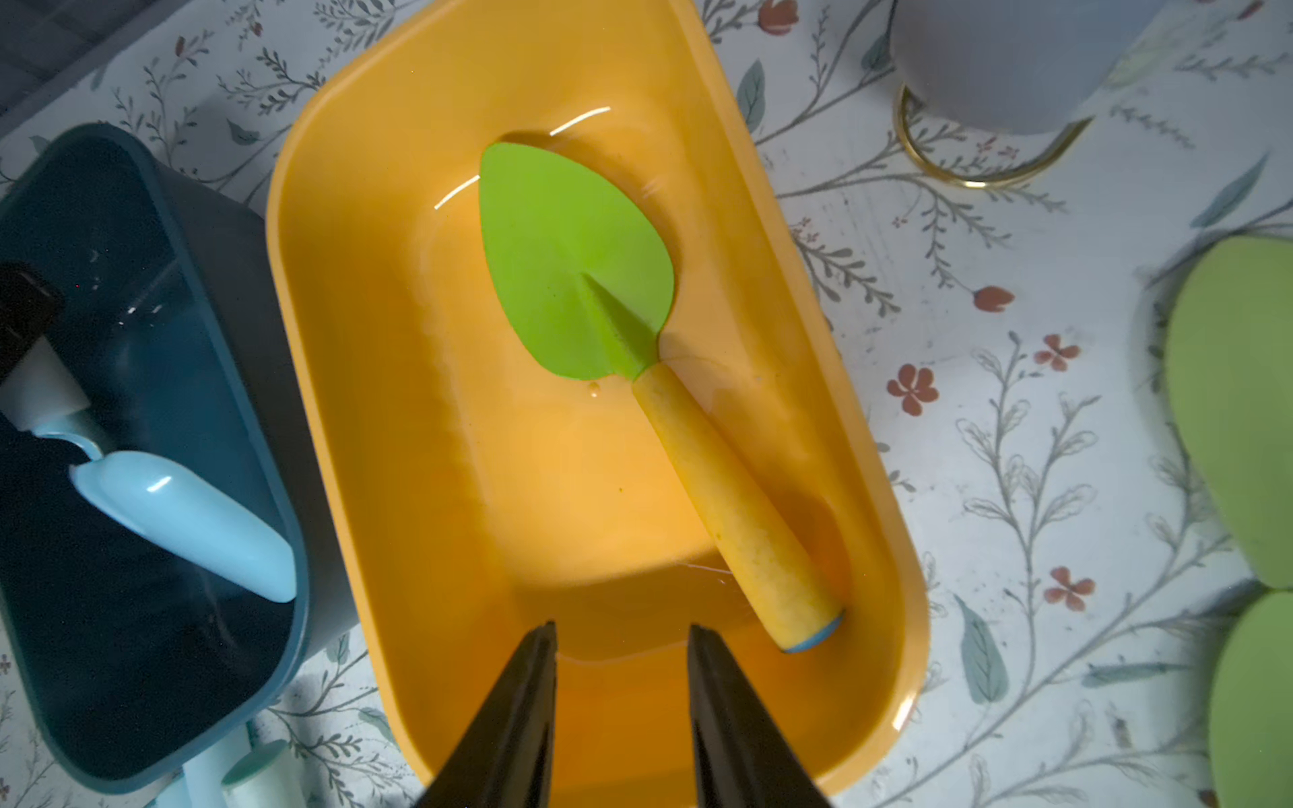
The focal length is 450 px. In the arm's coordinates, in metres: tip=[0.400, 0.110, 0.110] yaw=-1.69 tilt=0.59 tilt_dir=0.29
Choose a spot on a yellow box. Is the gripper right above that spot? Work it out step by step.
Yellow box: pixel (365, 419)
Where the gripper would land: (688, 548)
Error right in the image: about -0.116 m
Error up in the image: about 0.047 m
Image right, in the arm's axes = (cos(yaw), sin(yaw)) = (cos(-1.69), sin(-1.69)) = (-0.119, -0.993)
Image up, in the arm's axes = (-sin(yaw), cos(yaw)) = (0.993, -0.119)
Move = error right * image right + error up * image up = -0.116 * (-0.119, -0.993) + 0.047 * (0.993, -0.119) = (0.060, 0.110) m
Goal = tip + move = (0.400, 0.110) + (0.060, 0.110) = (0.460, 0.220) m
Distance to move = sqrt(0.060^2 + 0.110^2) = 0.125 m
Lined up (within 0.02 m)? 0.125 >= 0.02, so no
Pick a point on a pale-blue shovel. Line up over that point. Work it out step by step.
Pale-blue shovel: pixel (188, 518)
Where the gripper would land: (688, 548)
Error right in the image: about -0.200 m
Error up in the image: about 0.008 m
Image right, in the arm's axes = (cos(yaw), sin(yaw)) = (cos(-1.69), sin(-1.69)) = (-0.119, -0.993)
Image up, in the arm's axes = (-sin(yaw), cos(yaw)) = (0.993, -0.119)
Move = error right * image right + error up * image up = -0.200 * (-0.119, -0.993) + 0.008 * (0.993, -0.119) = (0.032, 0.198) m
Goal = tip + move = (0.400, 0.110) + (0.032, 0.198) = (0.432, 0.308) m
Distance to move = sqrt(0.032^2 + 0.198^2) = 0.201 m
Lined up to begin with (within 0.02 m)? 0.201 >= 0.02, so no
